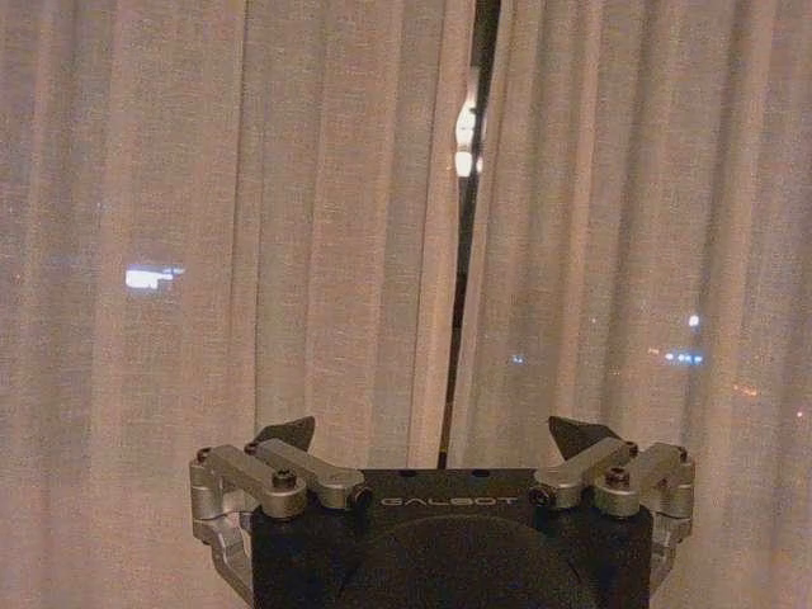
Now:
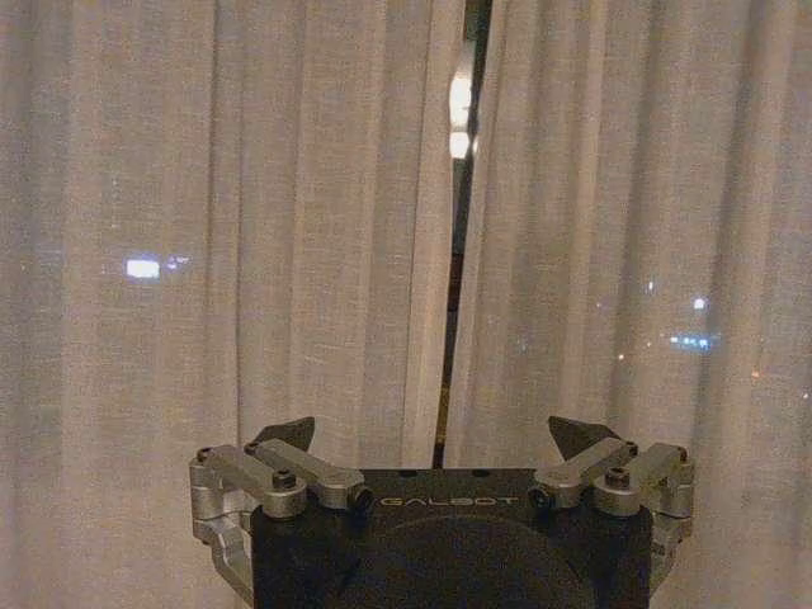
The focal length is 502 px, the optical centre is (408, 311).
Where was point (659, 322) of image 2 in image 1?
[648, 340]
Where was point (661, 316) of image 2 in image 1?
[650, 334]
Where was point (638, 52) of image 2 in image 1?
[628, 93]
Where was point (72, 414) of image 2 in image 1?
[100, 419]
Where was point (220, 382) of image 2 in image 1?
[239, 391]
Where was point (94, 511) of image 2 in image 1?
[116, 513]
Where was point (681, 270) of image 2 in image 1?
[669, 291]
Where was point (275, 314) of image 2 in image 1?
[292, 327]
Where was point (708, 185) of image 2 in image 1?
[692, 214]
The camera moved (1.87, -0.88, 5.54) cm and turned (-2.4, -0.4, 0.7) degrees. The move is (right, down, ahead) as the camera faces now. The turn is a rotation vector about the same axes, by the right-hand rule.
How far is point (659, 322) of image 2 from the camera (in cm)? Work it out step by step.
Match in image 1: (648, 340)
Lens distortion: small
With the camera's turn undone = (648, 340) rotated by (2.4, 0.4, -0.7) degrees = (652, 316)
Shift in x = 652 − 659 = -7 px, too small to triangulate
Estimated depth ≈ 72.9 cm
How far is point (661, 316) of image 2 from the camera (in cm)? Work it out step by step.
Match in image 1: (650, 334)
Lens distortion: small
With the camera's turn undone = (650, 334) rotated by (2.4, 0.4, -0.7) degrees = (654, 310)
Shift in x = 654 − 661 = -7 px, too small to triangulate
Estimated depth ≈ 72.8 cm
